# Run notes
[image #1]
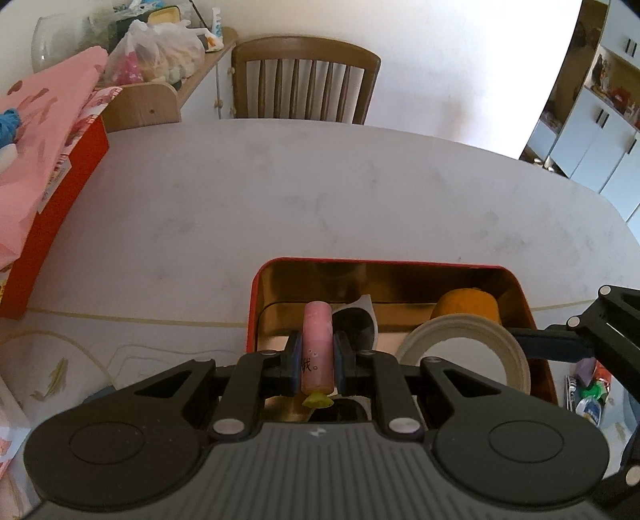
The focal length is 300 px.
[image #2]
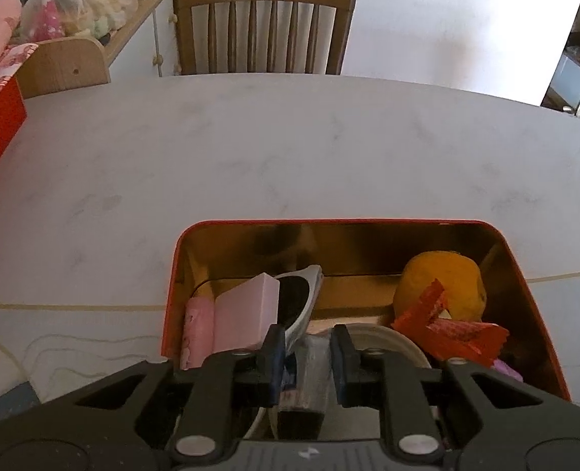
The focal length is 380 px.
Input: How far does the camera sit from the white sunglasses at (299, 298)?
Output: About 0.202 meters from the camera.
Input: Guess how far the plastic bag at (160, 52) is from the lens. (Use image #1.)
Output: Estimated at 0.365 meters.
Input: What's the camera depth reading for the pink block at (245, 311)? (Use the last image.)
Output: Looks like 0.191 meters.
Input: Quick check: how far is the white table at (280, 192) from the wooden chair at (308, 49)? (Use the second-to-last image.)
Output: 0.741 meters or so.
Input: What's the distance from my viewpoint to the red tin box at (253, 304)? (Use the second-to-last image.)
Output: It's roughly 0.150 meters from the lens.
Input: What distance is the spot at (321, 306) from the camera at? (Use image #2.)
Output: 0.233 meters.
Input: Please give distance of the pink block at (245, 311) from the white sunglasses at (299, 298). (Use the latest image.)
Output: About 0.030 meters apart.
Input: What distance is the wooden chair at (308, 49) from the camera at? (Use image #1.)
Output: Its depth is about 0.748 meters.
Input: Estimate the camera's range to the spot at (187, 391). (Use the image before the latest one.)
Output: It's about 0.073 meters away.
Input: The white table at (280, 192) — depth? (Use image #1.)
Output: I'd say 0.302 meters.
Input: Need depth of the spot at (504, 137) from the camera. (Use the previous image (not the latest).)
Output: It's roughly 1.077 meters from the lens.
